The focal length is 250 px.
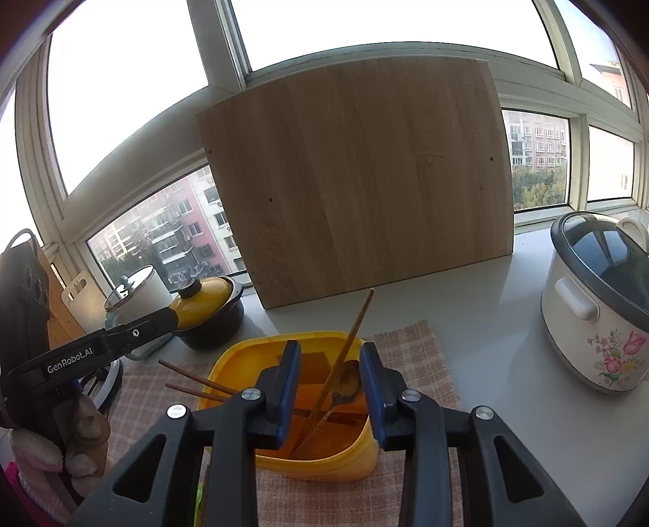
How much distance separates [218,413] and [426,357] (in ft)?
0.981

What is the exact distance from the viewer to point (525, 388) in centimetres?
21.8

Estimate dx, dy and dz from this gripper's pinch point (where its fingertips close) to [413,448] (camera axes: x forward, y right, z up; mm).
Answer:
(-72, 24, -12)

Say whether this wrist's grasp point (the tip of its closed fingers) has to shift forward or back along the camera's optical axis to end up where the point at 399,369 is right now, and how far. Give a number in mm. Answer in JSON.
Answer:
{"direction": "forward", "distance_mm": 181}

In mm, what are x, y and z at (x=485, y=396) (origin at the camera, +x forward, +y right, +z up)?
(236, 194, -140)

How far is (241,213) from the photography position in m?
0.412

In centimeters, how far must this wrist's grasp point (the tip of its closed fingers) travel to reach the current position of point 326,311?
32.4

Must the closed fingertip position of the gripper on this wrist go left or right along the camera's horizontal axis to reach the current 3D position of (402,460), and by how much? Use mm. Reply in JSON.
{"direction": "right", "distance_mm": 80}

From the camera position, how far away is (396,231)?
42.3 centimetres

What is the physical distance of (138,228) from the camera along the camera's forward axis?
539 mm

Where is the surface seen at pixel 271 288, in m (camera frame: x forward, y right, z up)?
(0.480, -0.109, -0.011)

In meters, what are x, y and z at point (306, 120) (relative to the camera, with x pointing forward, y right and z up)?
(0.337, -0.032, 0.259)

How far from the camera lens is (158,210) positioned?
52.1 centimetres

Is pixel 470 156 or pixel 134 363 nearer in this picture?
pixel 470 156

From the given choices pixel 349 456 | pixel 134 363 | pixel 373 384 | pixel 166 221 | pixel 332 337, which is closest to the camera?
pixel 373 384

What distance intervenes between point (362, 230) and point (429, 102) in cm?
26.4

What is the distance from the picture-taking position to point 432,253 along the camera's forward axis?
441 millimetres

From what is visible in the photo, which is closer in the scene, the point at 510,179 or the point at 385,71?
the point at 385,71

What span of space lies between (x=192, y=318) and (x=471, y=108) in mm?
628

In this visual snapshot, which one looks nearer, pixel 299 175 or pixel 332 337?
pixel 332 337

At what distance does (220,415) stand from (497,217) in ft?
1.729

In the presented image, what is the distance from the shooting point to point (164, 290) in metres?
0.506

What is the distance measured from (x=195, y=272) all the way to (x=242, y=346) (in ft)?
1.651

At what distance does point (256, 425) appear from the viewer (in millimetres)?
68

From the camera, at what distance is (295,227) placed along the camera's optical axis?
1.390 feet

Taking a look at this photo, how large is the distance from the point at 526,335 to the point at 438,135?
35.0 cm

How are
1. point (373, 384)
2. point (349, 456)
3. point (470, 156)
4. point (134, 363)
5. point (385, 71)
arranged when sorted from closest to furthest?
point (373, 384), point (349, 456), point (385, 71), point (470, 156), point (134, 363)
